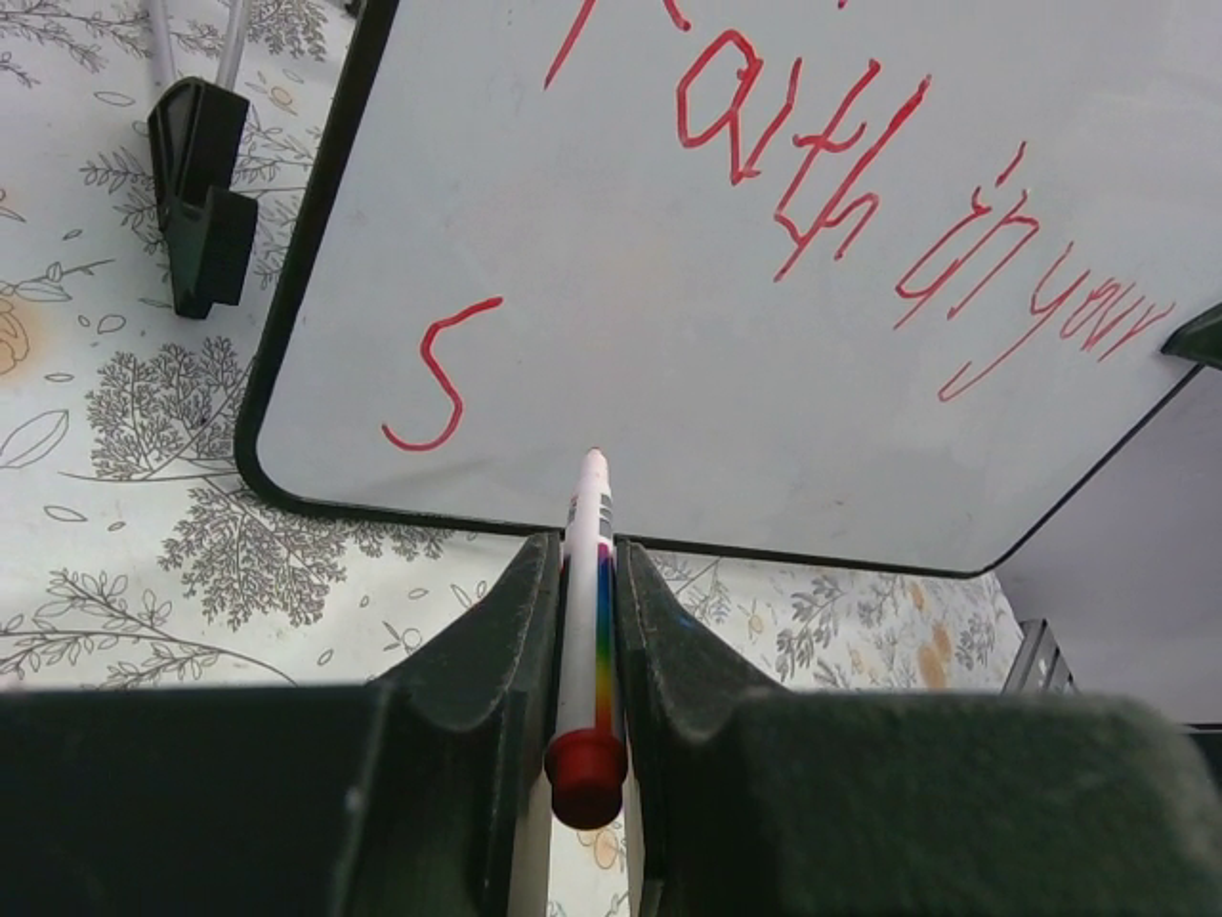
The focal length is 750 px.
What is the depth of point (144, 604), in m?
0.185
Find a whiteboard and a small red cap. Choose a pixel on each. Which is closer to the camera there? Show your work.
Whiteboard: at (850, 266), depth ≈ 24.1 cm
Small red cap: at (587, 759), depth ≈ 8.7 cm
Compare the depths: 8.7 < 24.1
Answer: small red cap
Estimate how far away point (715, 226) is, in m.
0.212
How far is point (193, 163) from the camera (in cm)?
21.2
